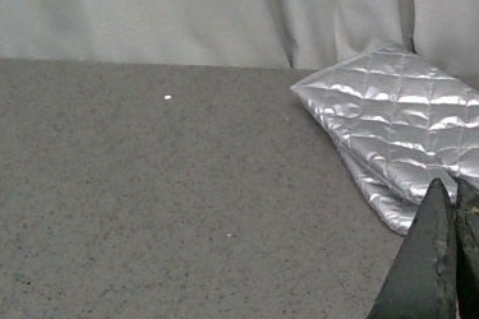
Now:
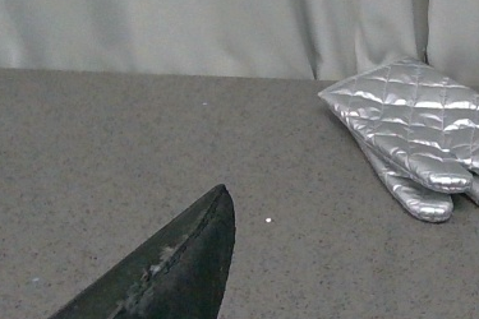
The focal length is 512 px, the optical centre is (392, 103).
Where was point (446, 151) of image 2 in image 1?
[431, 154]
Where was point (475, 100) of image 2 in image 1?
[465, 94]
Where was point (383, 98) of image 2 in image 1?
[363, 92]
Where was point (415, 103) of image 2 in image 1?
[398, 98]
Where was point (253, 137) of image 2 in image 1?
[219, 135]
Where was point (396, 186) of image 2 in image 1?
[374, 196]
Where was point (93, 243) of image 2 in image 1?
[28, 264]
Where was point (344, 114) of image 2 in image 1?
[318, 111]
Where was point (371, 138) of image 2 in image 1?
[346, 140]
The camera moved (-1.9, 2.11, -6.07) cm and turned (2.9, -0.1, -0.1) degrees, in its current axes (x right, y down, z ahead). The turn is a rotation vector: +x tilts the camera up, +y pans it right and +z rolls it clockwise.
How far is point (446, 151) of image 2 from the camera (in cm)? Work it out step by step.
Match in image 1: (431, 154)
Lens distortion: small
With the camera's turn undone = (431, 154) rotated by (-2.9, 0.1, 0.1) degrees = (432, 180)
Parallax in y = 180 - 151 = 29 px
Pixels from centre = 180 - 103 = 77 px
Depth = (focal length * move down - pixels from centre * move ahead) / parallax = (512 * 2.11 - 77 * (-6.07)) / 29 = (1080.32 - (-467.39)) / 29 = 1547.71 / 29 = 53.4 cm
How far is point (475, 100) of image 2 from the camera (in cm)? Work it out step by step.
Match in image 1: (465, 94)
Lens distortion: small
With the camera's turn undone = (465, 94) rotated by (-2.9, 0.1, 0.1) degrees = (466, 120)
Parallax in y = 120 - 100 = 20 px
Pixels from centre = 120 - 103 = 17 px
Depth = (focal length * move down - pixels from centre * move ahead) / parallax = (512 * 2.11 - 17 * (-6.07)) / 20 = (1080.32 - (-103.19)) / 20 = 1183.51 / 20 = 59.2 cm
